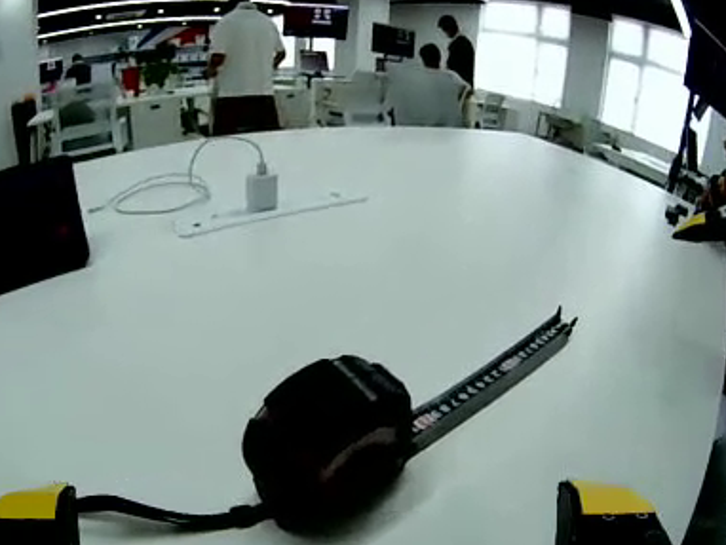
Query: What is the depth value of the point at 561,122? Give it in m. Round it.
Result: 4.54 m.
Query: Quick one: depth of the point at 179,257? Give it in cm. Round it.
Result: 42 cm.
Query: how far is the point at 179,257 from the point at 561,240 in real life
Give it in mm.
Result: 546 mm.
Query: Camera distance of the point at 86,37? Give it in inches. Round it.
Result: 184 in.
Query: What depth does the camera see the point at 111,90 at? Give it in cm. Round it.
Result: 233 cm.
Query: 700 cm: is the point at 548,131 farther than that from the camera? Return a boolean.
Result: False
